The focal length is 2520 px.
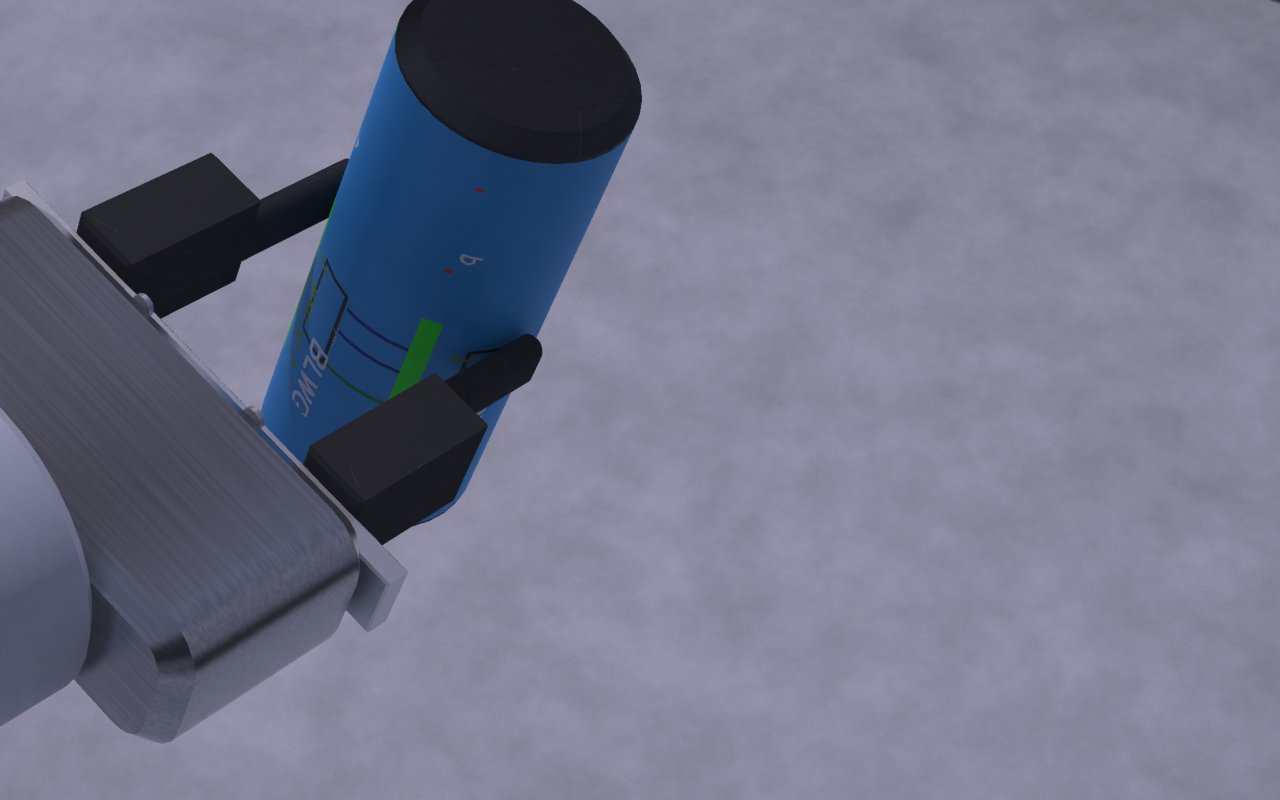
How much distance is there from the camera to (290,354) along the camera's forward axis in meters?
0.58

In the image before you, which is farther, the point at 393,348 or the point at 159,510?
the point at 393,348

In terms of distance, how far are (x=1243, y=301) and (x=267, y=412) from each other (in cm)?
112.9

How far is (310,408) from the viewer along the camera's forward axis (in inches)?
22.55

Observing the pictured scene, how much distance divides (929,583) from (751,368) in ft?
0.64

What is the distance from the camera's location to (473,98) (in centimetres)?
50.3

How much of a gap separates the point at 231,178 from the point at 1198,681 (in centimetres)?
98.8

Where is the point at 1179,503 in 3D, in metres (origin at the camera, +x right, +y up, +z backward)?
(0.322, -0.062, -1.506)

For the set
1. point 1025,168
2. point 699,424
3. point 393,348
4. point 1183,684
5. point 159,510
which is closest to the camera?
point 159,510

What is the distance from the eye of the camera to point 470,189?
1.674 feet

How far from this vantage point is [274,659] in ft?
1.60

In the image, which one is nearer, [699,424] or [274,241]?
[274,241]

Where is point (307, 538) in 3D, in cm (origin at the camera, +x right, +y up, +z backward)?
(-6.3, -2.6, -48.1)

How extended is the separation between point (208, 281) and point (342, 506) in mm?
76

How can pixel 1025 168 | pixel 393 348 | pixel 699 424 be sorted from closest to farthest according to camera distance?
pixel 393 348 < pixel 699 424 < pixel 1025 168

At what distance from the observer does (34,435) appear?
0.47m

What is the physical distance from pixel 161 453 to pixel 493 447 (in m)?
1.05

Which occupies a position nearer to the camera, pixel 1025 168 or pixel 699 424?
pixel 699 424

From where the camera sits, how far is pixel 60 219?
1.722 feet

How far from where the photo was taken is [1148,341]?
5.224 feet

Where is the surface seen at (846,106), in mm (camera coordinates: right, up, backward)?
(142, 202, -1734)

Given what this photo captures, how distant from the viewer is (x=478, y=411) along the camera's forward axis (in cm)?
54.7

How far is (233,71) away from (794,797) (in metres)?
0.69
